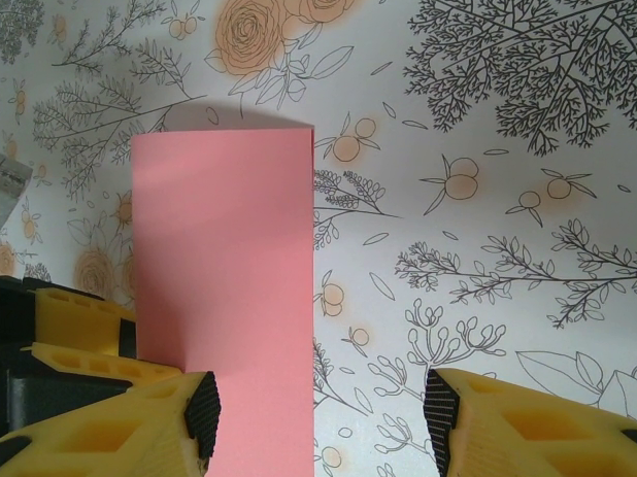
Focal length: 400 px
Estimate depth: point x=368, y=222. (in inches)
About 6.3 inches.

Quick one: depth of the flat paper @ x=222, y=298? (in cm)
About 17.6 centimeters.

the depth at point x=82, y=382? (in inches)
About 5.4 inches.

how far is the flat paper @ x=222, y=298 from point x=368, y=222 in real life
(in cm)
About 7.2 centimeters.

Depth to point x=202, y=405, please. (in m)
About 0.083 meters.

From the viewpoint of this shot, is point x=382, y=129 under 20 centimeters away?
Yes.

